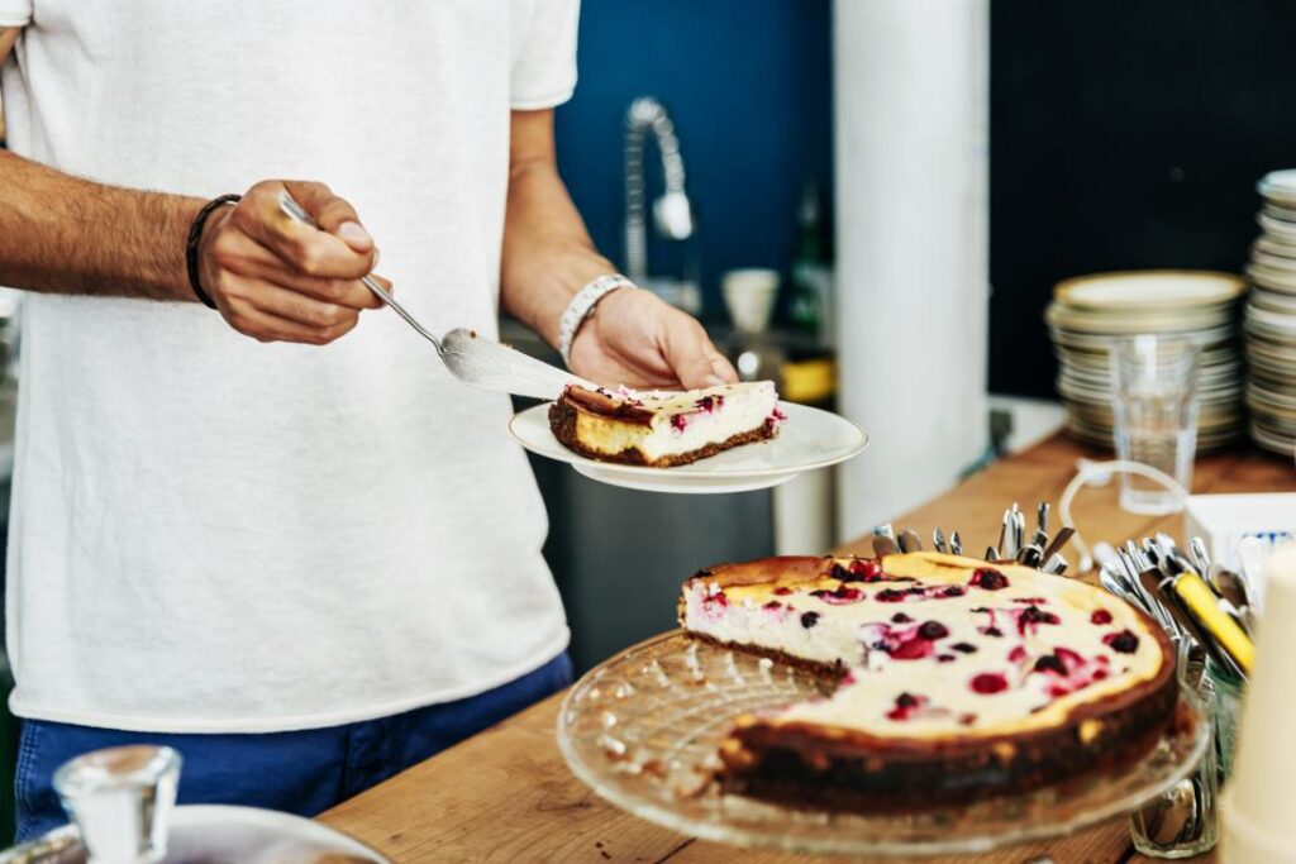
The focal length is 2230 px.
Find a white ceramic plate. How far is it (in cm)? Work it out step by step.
Location: (720, 469)
Edges: (527, 448), (866, 443)
Size in pixels = √((866 − 527)² + (448 − 443)²) = 339 px
Physical size ≈ 18.3 cm
Distance from the camera = focal length × physical size ÷ size in pixels = 2230 × 18.3 ÷ 339 = 120.4 cm
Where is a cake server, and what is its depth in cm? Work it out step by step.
Location: (468, 344)
Edges: (279, 208), (556, 396)
Size in pixels = √((556 − 279)² + (396 − 208)²) = 335 px
Physical size ≈ 18.6 cm
Distance from the camera = focal length × physical size ÷ size in pixels = 2230 × 18.6 ÷ 335 = 123.8 cm
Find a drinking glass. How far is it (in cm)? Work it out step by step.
Location: (1154, 416)
Edges: (1154, 334), (1154, 515)
Size in pixels = 515 − 334 = 181 px
Physical size ≈ 13.5 cm
Distance from the camera = focal length × physical size ÷ size in pixels = 2230 × 13.5 ÷ 181 = 166.3 cm
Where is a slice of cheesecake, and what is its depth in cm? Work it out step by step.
Location: (663, 423)
Edges: (552, 428), (784, 418)
Size in pixels = √((784 − 552)² + (428 − 418)²) = 232 px
Physical size ≈ 13.1 cm
Distance from the camera = focal length × physical size ÷ size in pixels = 2230 × 13.1 ÷ 232 = 125.9 cm
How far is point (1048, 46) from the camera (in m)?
2.056
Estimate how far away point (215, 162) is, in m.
1.250
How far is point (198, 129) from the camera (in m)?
1.242
